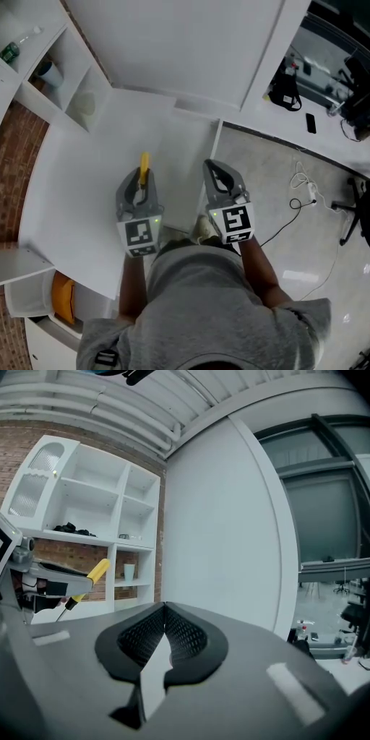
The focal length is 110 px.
3D distance between the screwdriver at x=95, y=575 and the spot at x=192, y=597 = 87 centimetres
3D distance between the spot at x=155, y=600 and the spot at x=121, y=544 = 78 centimetres
3D distance between the spot at x=186, y=466 and the spot at x=198, y=504 = 58 centimetres
3D distance between the spot at x=153, y=555 and the spot at x=105, y=599 = 58 centimetres
distance camera to the screwdriver at x=95, y=575 = 15 centimetres
the spot at x=121, y=544 distance from lens = 59 centimetres
